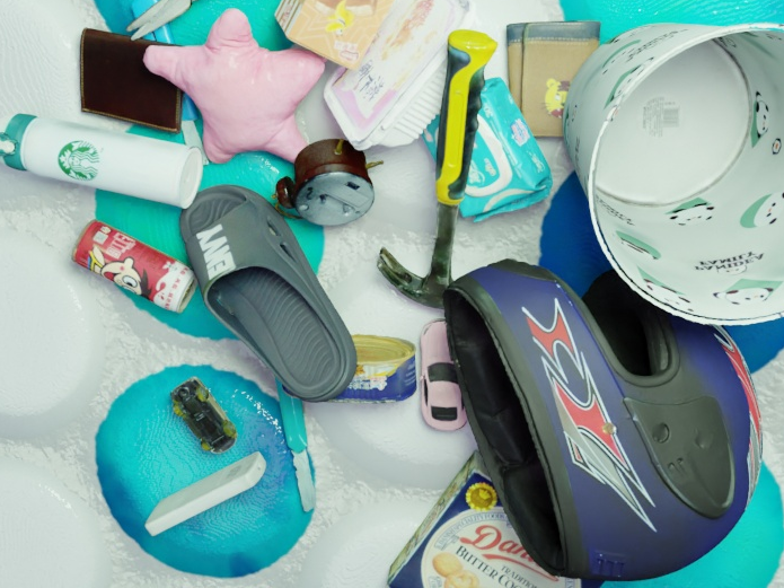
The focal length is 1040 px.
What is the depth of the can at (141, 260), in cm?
113.3
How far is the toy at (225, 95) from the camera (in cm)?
104.6
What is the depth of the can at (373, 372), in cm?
109.5
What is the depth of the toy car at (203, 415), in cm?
116.0
